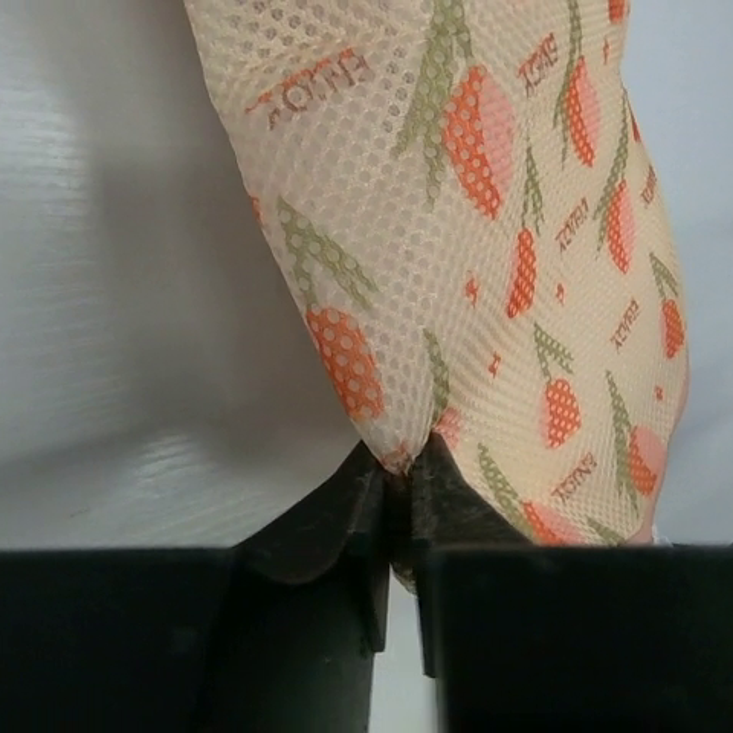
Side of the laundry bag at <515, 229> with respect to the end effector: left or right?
Right
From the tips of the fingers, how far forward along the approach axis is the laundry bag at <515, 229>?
5.4 cm
